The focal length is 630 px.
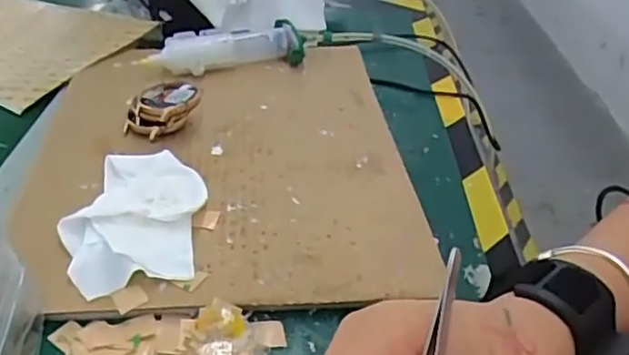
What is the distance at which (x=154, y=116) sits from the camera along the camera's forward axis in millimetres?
444

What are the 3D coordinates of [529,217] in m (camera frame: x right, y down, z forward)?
(0.555, 0.102, 1.628)

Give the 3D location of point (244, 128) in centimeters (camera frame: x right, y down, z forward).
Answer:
(-5.3, -3.6, 47.2)

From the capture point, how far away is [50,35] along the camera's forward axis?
0.616m

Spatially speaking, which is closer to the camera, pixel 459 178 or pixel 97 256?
pixel 97 256

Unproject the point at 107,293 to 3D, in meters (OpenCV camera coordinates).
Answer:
(-0.106, 0.060, 0.325)

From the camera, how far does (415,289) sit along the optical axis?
34.6 centimetres

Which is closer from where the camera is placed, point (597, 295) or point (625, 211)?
point (597, 295)

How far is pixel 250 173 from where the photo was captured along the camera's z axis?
1.388ft

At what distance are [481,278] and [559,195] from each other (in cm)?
144.6

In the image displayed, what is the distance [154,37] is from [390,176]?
0.310 m

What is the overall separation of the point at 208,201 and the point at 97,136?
0.126 m

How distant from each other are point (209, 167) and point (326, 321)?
14.5cm

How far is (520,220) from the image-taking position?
1.615m

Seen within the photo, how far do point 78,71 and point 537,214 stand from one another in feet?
4.463

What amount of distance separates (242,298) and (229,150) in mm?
142

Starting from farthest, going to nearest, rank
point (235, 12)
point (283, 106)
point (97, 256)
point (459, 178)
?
point (235, 12), point (283, 106), point (459, 178), point (97, 256)

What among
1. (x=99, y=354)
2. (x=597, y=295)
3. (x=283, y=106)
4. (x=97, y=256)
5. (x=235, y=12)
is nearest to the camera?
(x=597, y=295)

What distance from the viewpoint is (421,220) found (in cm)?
39.9

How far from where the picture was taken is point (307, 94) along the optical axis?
518 mm

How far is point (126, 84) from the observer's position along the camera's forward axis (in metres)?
0.519

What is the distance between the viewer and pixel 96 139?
458 millimetres

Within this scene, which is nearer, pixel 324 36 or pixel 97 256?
pixel 97 256
